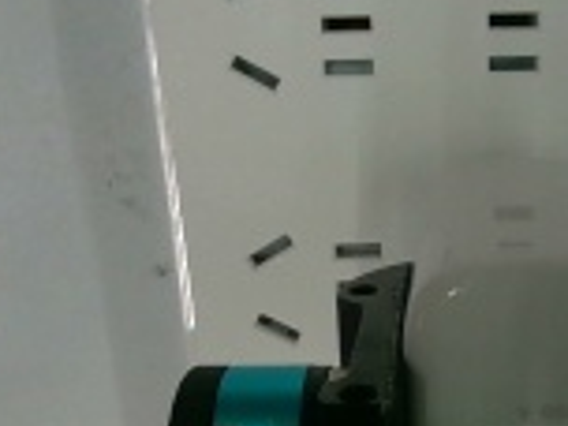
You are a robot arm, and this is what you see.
Looking at this photo, what's the depth of the strip at 424,42? Use cm. A rough figure will do.
about 13 cm
Which is the more distant of pixel 566,289 and pixel 140,65?
pixel 140,65
How distant is pixel 140,65 from the strip at 424,42? Use cm. A rough figure will do.
about 6 cm
Compute the depth of pixel 166,267 in camera coordinates. Use cm. A rough figure will do.
about 17 cm
Between pixel 91,390 and pixel 259,412, what's closest to the camera?
pixel 259,412
which is deeper pixel 20,76 or pixel 226,263
pixel 20,76
